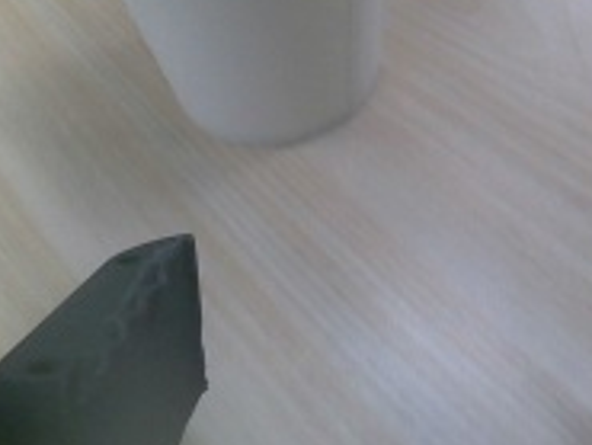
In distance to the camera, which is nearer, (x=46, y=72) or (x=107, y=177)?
(x=107, y=177)

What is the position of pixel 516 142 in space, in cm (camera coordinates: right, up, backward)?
(5.5, 2.0, -16.6)

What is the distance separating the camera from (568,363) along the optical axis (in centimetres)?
13.3

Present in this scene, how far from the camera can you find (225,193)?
6.70 inches

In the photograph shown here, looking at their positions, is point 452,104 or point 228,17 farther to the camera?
point 452,104

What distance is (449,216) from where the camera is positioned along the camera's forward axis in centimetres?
15.7

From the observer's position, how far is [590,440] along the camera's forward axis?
12.4cm

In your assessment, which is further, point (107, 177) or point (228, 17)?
point (107, 177)

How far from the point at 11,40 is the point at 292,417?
143 millimetres

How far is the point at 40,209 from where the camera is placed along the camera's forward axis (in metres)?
0.175

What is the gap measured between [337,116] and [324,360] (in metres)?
0.064

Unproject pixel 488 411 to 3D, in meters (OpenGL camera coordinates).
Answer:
(0.037, -0.037, -0.131)

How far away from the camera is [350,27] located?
15.7 centimetres

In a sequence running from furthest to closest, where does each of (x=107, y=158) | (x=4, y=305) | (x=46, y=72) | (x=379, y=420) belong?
1. (x=46, y=72)
2. (x=107, y=158)
3. (x=4, y=305)
4. (x=379, y=420)

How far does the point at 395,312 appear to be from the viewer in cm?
14.6

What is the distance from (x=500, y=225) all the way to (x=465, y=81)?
0.152ft

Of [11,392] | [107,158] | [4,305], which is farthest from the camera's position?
[107,158]

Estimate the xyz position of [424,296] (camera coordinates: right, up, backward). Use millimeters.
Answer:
(28, -16, -147)

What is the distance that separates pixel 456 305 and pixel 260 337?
4.1cm

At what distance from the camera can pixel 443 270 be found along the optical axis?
14.9cm

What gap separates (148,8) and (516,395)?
4.31 inches

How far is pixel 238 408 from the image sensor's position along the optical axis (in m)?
0.139

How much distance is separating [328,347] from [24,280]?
0.071 metres
